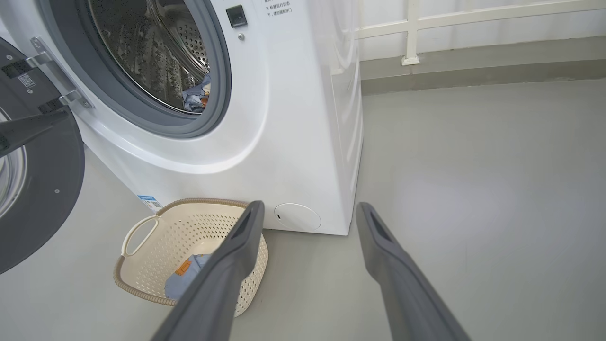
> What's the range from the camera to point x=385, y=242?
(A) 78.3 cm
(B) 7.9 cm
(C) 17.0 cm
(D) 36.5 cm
B
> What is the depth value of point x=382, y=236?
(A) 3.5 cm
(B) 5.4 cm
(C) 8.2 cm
C
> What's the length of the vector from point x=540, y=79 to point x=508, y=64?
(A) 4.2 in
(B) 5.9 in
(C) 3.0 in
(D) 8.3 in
B
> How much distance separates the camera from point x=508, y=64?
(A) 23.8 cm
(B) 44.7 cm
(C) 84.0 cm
C
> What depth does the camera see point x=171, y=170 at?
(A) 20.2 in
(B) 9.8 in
A
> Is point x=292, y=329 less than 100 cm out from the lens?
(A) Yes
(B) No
A
